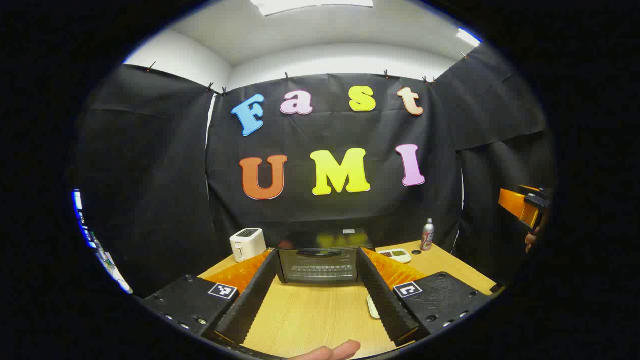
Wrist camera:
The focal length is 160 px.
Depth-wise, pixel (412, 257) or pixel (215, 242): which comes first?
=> pixel (412, 257)
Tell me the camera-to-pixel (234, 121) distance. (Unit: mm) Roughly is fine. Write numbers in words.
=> nine hundred forty-nine millimetres
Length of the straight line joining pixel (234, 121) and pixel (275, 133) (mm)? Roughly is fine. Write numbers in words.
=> three hundred fifty-five millimetres
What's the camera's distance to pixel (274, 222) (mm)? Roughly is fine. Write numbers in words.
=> eight hundred sixty-three millimetres
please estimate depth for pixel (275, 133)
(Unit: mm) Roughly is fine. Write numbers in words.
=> nine hundred thirty-eight millimetres
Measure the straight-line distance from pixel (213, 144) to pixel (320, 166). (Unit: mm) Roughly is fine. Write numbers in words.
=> seven hundred fifty millimetres
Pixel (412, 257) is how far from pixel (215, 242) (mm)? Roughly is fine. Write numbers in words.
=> one thousand one hundred twenty-nine millimetres
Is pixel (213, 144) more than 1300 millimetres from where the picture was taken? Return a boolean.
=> false
